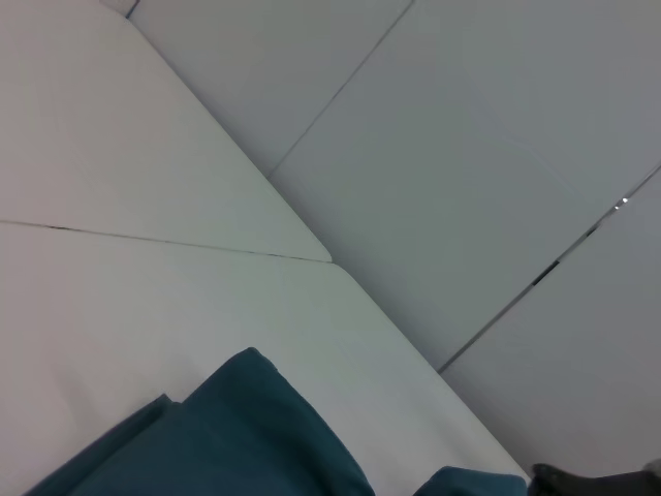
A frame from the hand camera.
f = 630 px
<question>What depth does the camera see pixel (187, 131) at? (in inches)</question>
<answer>Depth: 33.3in.</answer>
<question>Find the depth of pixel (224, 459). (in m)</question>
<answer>It's 0.357m away.</answer>
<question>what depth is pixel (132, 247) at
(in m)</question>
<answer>Around 0.510m.</answer>
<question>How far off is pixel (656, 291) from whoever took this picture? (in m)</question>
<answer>0.735m, roughly.</answer>
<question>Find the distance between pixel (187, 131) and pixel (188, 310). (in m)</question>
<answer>About 0.416m apart.</answer>
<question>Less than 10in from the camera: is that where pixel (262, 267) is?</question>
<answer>No.</answer>
